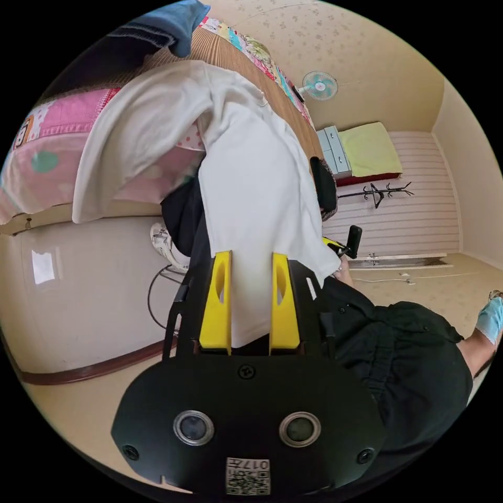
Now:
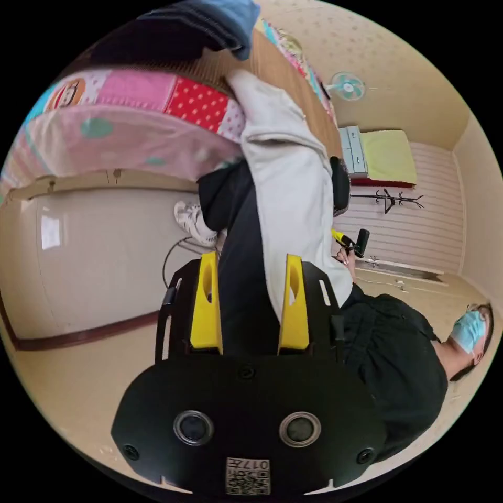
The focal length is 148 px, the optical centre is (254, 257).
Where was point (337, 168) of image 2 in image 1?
[319, 168]
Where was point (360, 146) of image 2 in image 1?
[340, 145]
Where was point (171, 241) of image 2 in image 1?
[154, 269]
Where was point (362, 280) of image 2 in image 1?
[362, 280]
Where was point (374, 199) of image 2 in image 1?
[362, 196]
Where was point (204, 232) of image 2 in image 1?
[179, 258]
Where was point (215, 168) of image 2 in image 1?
[175, 185]
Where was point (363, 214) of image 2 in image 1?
[353, 213]
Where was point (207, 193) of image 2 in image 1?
[173, 214]
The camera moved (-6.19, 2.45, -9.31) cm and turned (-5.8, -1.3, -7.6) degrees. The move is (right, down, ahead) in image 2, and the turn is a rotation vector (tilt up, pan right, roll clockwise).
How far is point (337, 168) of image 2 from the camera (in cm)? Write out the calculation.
Match in image 1: (319, 168)
Lens distortion: too large to triangulate
Estimated depth ~ 93.3 cm
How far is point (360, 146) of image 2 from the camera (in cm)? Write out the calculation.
Match in image 1: (340, 145)
Lens distortion: too large to triangulate
Estimated depth ~ 185.1 cm
